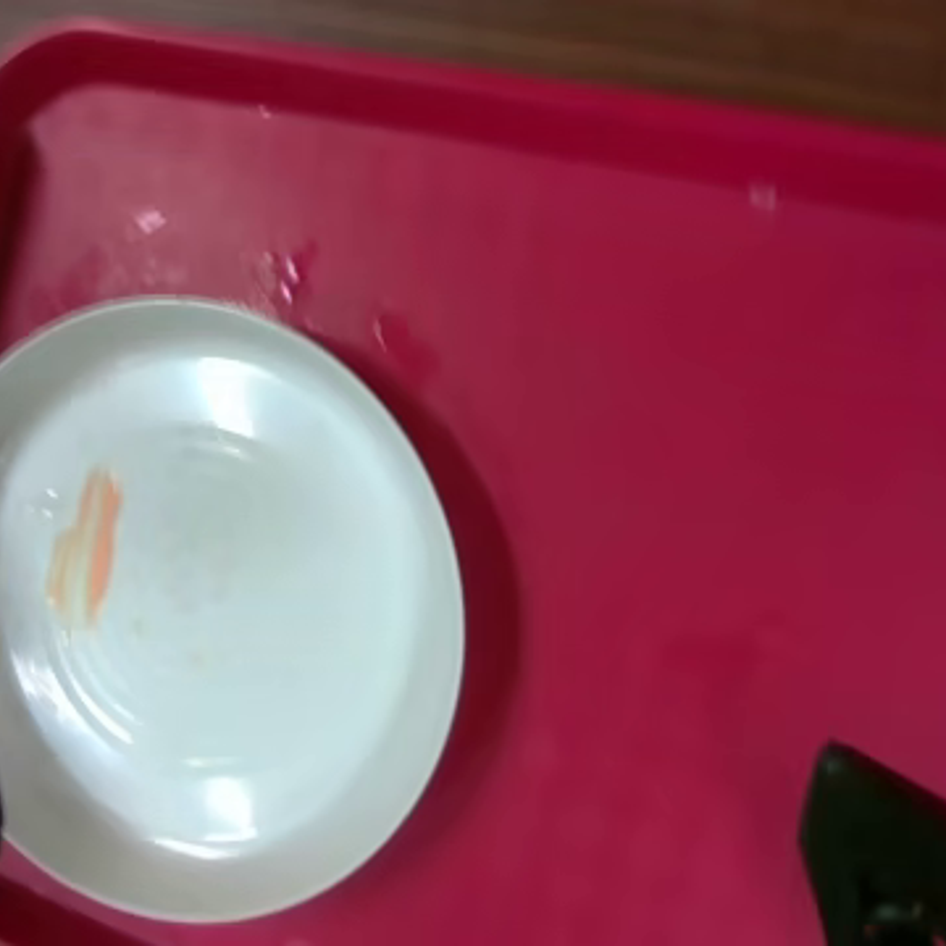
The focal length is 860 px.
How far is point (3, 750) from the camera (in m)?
0.284
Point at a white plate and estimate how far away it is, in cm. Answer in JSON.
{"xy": [211, 713], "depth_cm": 27.0}
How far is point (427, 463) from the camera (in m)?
0.252
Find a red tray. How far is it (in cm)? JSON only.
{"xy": [808, 371], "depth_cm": 22.6}
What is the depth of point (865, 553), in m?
0.223
